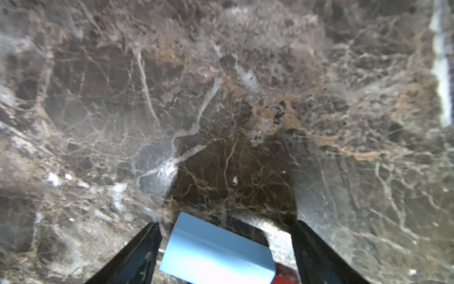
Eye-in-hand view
Relative to the gripper's current aim, how far over and up or down is the light blue block at pixel x=208, y=255 in cm? Answer: It needs 0.8 centimeters left and 0.2 centimeters down.
